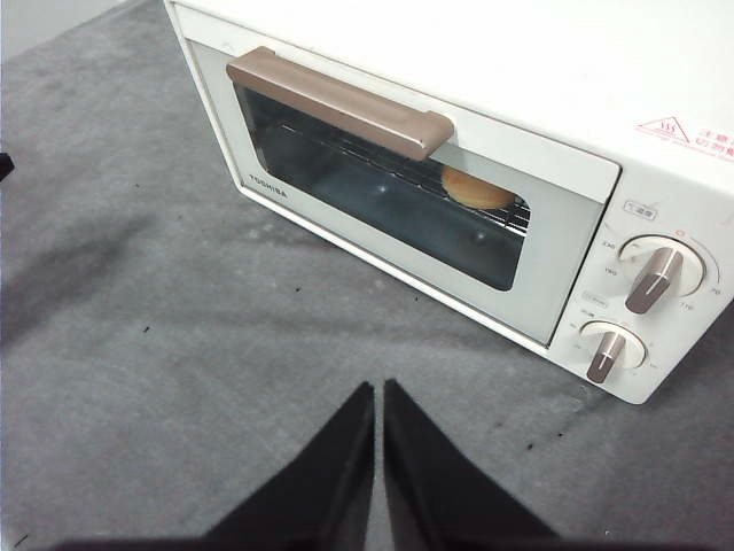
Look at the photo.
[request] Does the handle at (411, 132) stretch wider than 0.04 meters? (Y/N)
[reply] N
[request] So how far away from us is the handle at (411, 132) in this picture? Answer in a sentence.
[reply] Judging by eye, the handle at (411, 132) is 0.244 meters from the camera.
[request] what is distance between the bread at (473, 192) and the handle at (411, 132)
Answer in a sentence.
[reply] As the crow flies, the bread at (473, 192) to the handle at (411, 132) is 0.097 meters.
